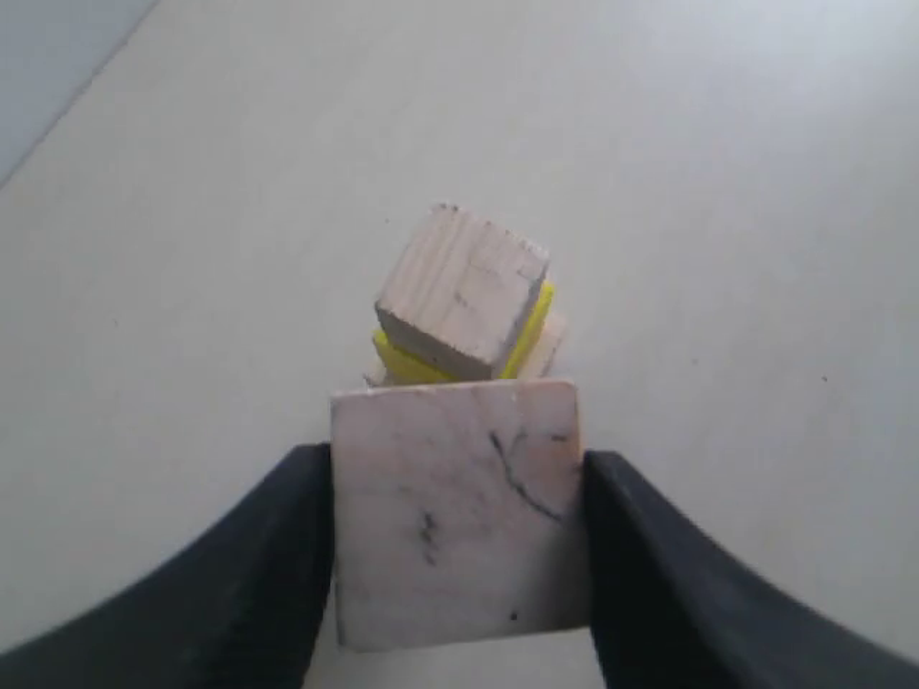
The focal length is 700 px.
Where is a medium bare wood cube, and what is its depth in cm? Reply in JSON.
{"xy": [461, 290], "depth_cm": 25.8}
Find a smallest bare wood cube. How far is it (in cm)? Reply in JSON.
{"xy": [461, 541], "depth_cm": 10.7}
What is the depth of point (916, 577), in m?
0.40
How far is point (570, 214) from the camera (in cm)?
47.3
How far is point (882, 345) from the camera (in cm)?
44.2
